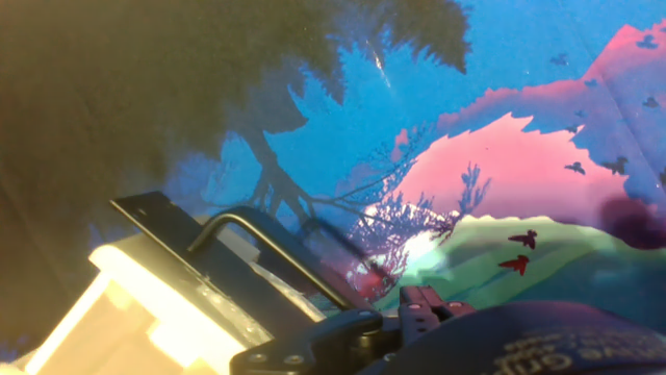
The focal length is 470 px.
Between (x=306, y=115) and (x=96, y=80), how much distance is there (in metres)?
0.173

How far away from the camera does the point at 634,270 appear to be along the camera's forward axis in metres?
0.333

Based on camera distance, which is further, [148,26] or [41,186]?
[41,186]

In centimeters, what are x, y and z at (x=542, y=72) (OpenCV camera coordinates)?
(14.0, -8.1, 32.7)

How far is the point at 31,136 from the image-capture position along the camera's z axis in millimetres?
390

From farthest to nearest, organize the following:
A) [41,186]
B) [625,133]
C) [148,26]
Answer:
[41,186] → [148,26] → [625,133]

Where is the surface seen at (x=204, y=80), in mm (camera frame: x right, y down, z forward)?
(-104, -84, 364)

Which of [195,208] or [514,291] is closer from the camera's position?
[514,291]

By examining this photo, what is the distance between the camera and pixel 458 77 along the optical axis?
336 mm

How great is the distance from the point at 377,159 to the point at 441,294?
0.368ft

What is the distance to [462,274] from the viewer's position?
0.351 m

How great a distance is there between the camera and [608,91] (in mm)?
322

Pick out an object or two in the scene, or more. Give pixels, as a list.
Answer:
- drawer [136, 302]
- dark handle [281, 245]

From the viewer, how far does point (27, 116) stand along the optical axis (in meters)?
0.389

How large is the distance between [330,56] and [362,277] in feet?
0.552

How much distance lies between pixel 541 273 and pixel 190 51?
0.310 meters

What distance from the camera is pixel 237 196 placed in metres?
0.370

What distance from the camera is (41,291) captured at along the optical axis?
1.322 ft
